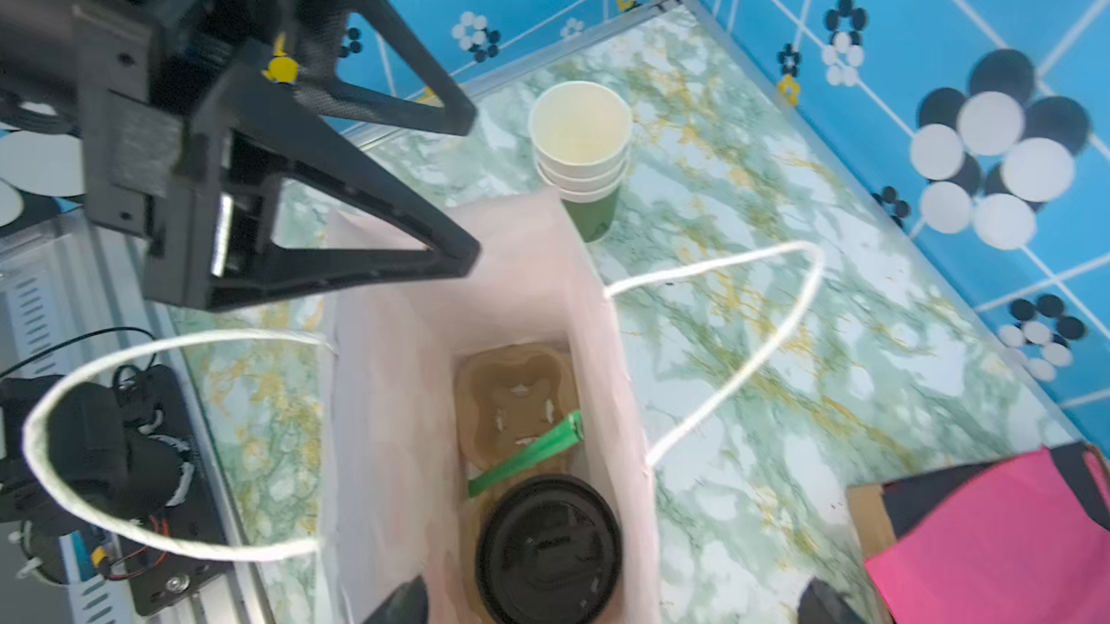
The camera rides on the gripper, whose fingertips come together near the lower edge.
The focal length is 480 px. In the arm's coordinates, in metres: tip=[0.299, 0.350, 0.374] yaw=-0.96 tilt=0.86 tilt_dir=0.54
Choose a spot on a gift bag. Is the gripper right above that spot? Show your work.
Gift bag: at (394, 440)
Spot straight below the gripper: (578, 565)
Offset right in the picture ~ -0.109 m
Offset up in the picture ~ 0.064 m
Picture right, in the arm's axes = (cos(yaw), sin(yaw)) = (cos(-0.96), sin(-0.96)) = (0.574, -0.819)
Picture up, in the arm's axes = (-sin(yaw), cos(yaw)) = (0.819, 0.574)
Move = offset right * picture right + offset up * picture up = -0.109 * (0.574, -0.819) + 0.064 * (0.819, 0.574) = (-0.010, 0.126) m
Target = tip + move = (0.299, 0.350) + (-0.010, 0.126) = (0.289, 0.476) m
Length of the move = sqrt((-0.010)**2 + 0.126**2) = 0.126 m
Lined up (within 0.02 m)? 0.126 >= 0.02, so no
